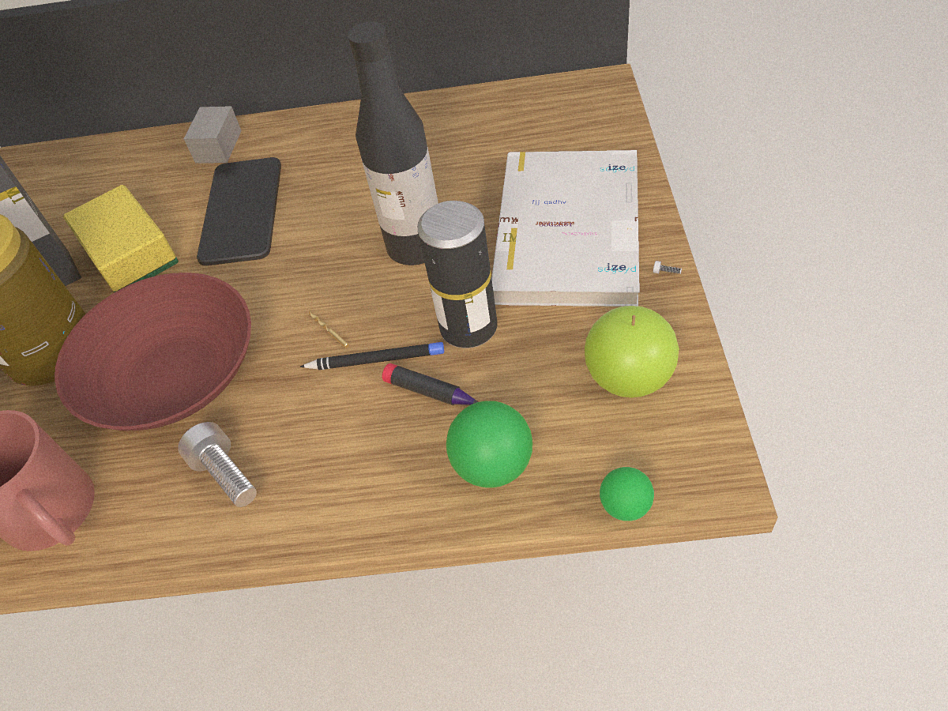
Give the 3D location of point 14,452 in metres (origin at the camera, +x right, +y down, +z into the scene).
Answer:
(-0.376, 0.079, 0.659)

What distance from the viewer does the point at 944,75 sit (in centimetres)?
204.7

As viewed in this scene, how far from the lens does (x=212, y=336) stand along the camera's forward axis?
75.6 cm

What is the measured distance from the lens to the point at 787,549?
1.345m

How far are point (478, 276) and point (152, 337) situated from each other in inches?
13.02

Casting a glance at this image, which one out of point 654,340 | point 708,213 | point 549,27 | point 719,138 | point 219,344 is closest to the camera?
point 654,340

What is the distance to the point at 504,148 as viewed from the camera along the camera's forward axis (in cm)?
88.6

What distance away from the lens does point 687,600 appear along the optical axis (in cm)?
131.2

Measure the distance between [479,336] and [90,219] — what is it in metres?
0.433

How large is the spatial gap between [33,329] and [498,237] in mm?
422

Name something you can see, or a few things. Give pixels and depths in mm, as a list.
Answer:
- block [212, 134]: 902 mm
- bolt [665, 268]: 745 mm

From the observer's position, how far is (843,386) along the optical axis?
5.000 ft

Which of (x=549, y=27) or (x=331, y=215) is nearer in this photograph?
(x=331, y=215)

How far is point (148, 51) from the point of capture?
3.216 ft

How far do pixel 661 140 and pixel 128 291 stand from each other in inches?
61.49

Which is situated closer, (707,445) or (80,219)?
(707,445)

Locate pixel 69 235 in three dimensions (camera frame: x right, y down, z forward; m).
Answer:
(-0.441, -0.130, 0.876)

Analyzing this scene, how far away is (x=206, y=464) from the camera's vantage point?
650mm
